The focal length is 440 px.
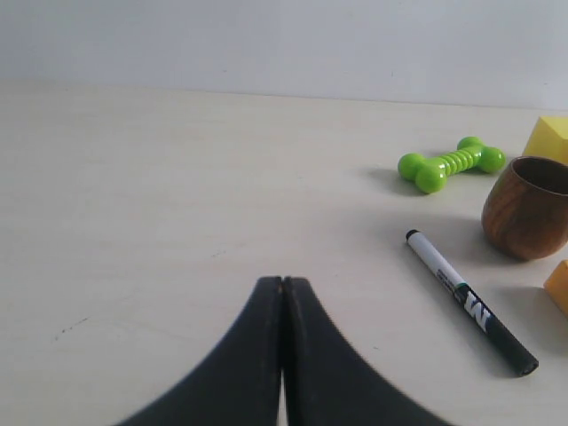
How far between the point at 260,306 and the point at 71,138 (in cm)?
50.9

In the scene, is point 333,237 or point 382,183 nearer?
point 333,237

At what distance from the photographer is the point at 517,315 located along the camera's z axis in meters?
0.345

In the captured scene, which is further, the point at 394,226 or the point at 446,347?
the point at 394,226

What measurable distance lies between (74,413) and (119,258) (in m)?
0.133

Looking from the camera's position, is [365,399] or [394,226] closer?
[365,399]

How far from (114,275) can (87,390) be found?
10.0 centimetres

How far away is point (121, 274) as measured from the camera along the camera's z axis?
0.356m

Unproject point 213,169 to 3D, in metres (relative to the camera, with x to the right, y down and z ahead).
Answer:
(-0.078, -0.027, 0.495)

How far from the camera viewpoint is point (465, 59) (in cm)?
66.3

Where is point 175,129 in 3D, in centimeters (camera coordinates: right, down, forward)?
(-13.9, -8.3, 56.9)

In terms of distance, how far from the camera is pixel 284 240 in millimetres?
401

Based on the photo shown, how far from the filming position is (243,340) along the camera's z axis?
0.083m

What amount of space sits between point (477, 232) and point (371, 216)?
4.00 inches

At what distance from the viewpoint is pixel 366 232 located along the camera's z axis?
0.418m

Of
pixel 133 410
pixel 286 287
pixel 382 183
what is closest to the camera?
pixel 286 287

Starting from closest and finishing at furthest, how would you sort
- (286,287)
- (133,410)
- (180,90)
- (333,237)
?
1. (286,287)
2. (133,410)
3. (333,237)
4. (180,90)

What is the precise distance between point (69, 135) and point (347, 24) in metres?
0.400

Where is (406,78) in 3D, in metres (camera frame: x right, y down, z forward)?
(0.192, -0.177, 0.675)

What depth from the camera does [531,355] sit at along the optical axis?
297 millimetres

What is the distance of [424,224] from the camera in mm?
432

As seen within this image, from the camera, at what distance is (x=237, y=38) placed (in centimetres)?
63.0

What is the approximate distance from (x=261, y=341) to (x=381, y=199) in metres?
0.397
